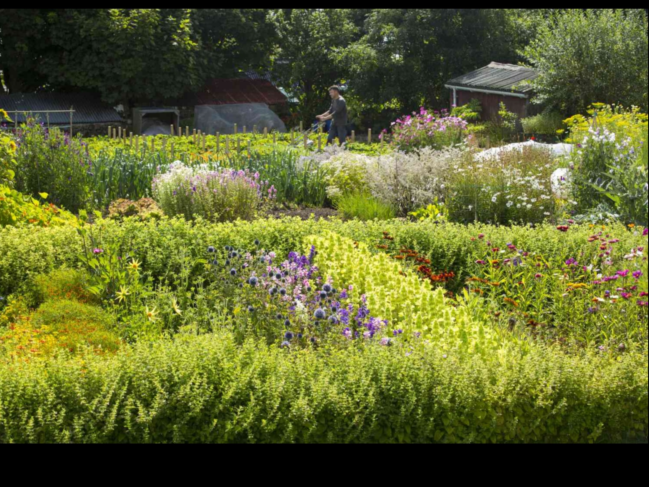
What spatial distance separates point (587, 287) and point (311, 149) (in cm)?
889

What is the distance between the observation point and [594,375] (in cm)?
346

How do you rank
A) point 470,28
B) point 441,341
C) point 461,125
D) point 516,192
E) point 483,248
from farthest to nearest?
1. point 470,28
2. point 461,125
3. point 516,192
4. point 483,248
5. point 441,341

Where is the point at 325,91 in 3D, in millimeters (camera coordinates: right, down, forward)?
(53, -6155, 29875)

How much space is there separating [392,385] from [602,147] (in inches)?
229

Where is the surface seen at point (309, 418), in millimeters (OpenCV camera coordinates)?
(-65, 770, 3252)

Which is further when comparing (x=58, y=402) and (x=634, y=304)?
(x=634, y=304)

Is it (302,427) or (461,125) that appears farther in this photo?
(461,125)

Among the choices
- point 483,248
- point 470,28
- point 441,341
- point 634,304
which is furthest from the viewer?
point 470,28

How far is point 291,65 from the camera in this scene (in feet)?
94.8

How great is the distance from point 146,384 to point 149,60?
77.0 feet

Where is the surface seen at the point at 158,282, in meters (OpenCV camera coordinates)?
(-1.32, 0.31, 5.85)

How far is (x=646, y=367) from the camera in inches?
140

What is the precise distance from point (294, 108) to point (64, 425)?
90.3 feet

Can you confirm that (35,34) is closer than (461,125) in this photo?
No

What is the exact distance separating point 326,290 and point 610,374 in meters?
1.64

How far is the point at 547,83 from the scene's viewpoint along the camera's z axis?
22.7 meters

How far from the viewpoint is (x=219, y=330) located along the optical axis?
181 inches

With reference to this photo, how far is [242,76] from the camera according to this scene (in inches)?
1168

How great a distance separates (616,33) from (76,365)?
2231 centimetres

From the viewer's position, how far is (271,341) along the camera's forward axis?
4436 mm

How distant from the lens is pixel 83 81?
80.4 feet

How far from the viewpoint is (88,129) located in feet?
82.2
